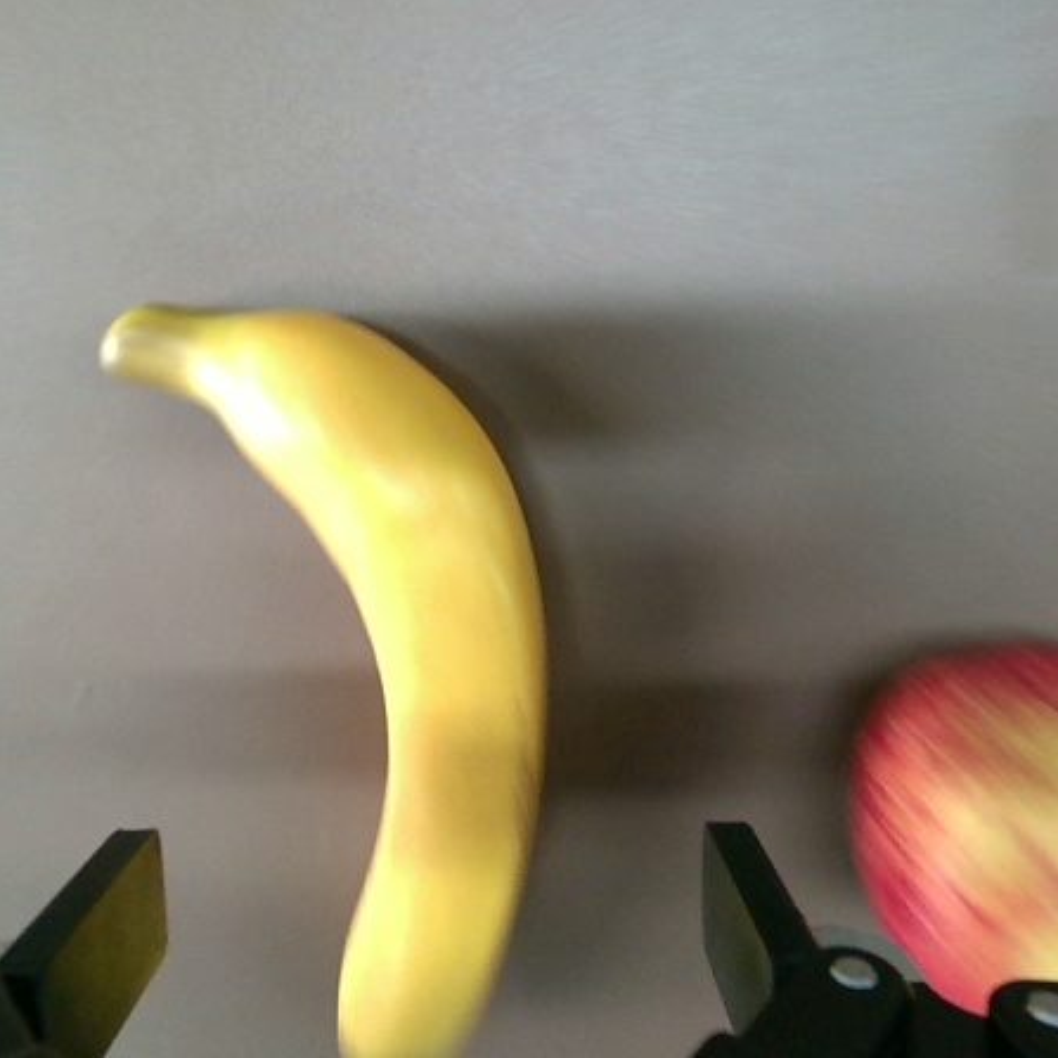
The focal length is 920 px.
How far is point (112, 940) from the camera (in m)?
0.129
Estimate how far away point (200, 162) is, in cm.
19.7
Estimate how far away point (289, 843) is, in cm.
24.1
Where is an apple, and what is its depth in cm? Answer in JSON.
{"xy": [1049, 822], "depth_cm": 15.2}
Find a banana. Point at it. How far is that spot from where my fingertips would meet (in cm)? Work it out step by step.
Where the fingertips would meet: pixel (439, 847), depth ≈ 16.4 cm
Banana: pixel (351, 429), depth ≈ 17.8 cm
Ahead = object depth - fingertip depth = 17.8 - 16.4 = 1.4 cm
Right of the fingertips ≈ -1.8 cm
Down from the fingertips ≈ -7.6 cm
Straight-line distance = sqrt(ahead^2 + right^2 + down^2) = sqrt(1.4^2 + (-1.8)^2 + (-7.6)^2) = 7.9 cm
